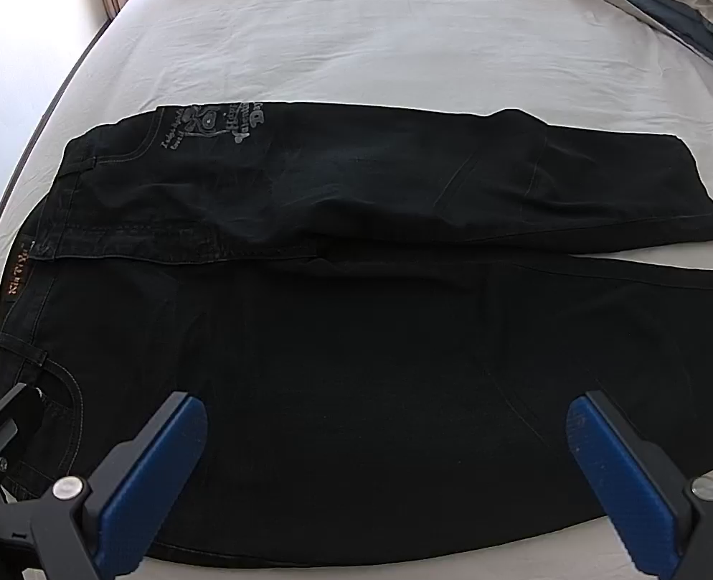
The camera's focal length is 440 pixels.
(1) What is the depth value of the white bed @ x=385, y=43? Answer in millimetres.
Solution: 540 mm
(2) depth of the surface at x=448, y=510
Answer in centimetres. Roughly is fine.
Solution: 24 cm
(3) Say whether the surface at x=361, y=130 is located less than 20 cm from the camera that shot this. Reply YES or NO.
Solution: NO
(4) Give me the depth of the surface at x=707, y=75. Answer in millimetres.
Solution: 583 mm
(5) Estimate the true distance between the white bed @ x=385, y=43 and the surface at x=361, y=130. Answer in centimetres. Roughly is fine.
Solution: 23 cm
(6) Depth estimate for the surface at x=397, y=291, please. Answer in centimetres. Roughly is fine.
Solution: 31 cm
